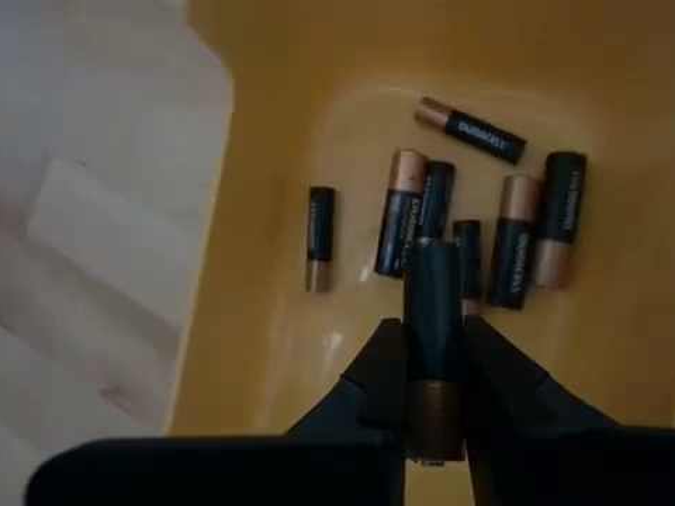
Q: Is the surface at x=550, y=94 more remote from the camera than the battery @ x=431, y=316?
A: Yep
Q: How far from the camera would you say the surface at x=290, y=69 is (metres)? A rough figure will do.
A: 0.18 m
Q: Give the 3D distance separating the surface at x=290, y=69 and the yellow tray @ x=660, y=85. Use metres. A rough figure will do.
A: 0.12 m
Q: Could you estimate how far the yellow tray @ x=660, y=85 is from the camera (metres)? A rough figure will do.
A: 0.12 m
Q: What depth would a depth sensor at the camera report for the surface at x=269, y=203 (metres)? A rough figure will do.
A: 0.19 m
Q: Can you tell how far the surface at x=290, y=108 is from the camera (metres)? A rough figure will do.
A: 0.18 m
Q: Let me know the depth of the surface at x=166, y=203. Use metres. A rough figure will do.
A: 0.23 m
